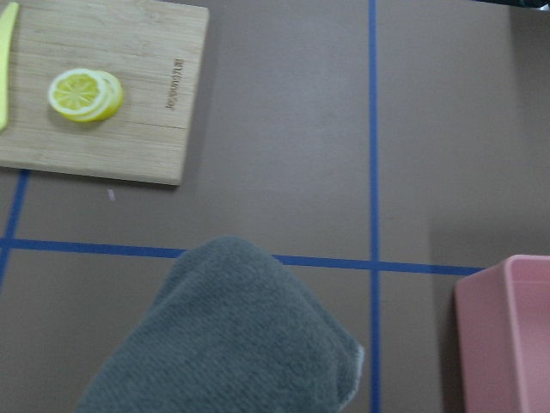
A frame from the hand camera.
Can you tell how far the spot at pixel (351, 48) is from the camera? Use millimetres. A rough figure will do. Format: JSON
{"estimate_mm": 535}

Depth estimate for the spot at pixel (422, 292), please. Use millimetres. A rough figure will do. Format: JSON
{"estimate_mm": 448}

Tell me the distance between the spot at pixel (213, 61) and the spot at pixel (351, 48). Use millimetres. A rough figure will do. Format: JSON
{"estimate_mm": 186}

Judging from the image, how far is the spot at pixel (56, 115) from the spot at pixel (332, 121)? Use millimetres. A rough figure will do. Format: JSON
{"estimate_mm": 320}

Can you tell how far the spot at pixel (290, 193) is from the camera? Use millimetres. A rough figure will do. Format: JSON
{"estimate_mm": 464}

